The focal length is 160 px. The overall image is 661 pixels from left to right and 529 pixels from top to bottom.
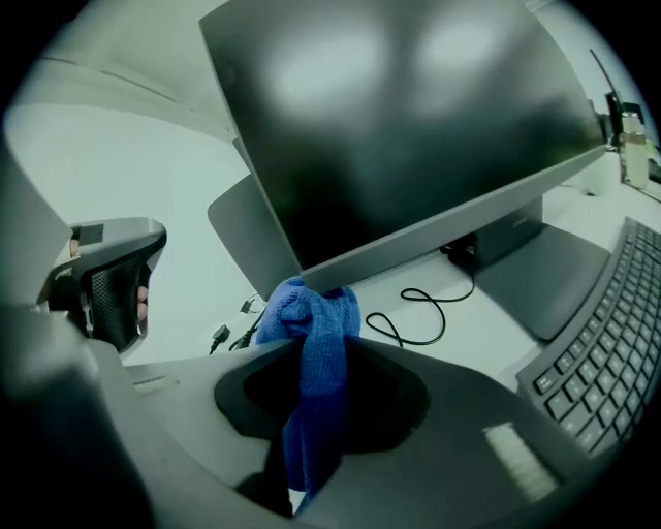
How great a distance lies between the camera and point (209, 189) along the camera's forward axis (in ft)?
4.104

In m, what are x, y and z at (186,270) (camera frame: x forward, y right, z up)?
(0.807, -0.932, -0.057)

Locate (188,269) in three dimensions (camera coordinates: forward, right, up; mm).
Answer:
(824, -931, -51)

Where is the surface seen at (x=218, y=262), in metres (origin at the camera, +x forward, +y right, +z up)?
(1.092, -0.884, -0.011)

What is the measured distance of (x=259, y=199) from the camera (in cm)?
22.8

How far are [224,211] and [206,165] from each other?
1845 mm

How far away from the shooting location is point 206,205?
116.2 cm

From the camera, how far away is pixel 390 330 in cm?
17.9

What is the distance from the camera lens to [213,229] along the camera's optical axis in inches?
45.62

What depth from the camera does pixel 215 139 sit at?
1568 millimetres

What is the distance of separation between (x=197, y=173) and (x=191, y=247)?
0.871 m

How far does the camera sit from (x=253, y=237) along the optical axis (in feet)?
0.824

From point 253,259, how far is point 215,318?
3.114 ft

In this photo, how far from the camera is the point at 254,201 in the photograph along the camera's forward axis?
0.228m

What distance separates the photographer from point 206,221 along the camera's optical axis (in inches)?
43.61

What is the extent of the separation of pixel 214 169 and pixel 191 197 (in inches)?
26.23
